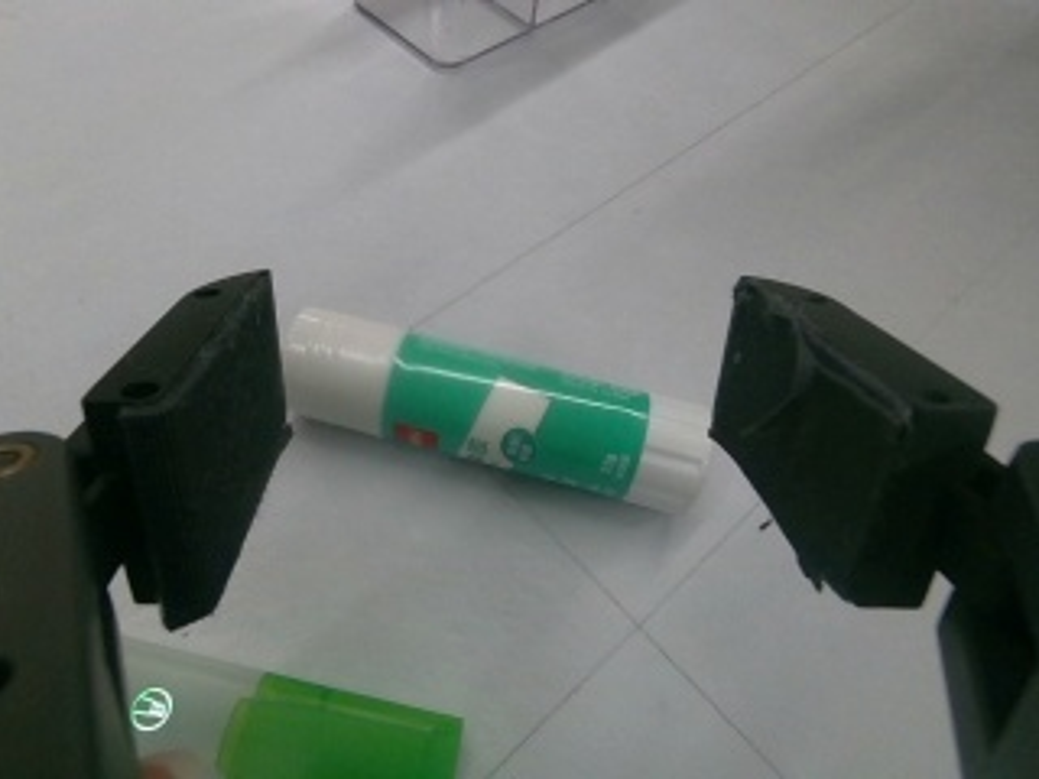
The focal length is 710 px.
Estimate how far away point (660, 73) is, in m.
0.25
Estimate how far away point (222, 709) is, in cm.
13.2
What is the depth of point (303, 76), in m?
0.24
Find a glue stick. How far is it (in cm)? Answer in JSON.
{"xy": [576, 430], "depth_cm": 15.0}
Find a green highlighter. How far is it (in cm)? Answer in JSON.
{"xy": [284, 728], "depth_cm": 12.5}
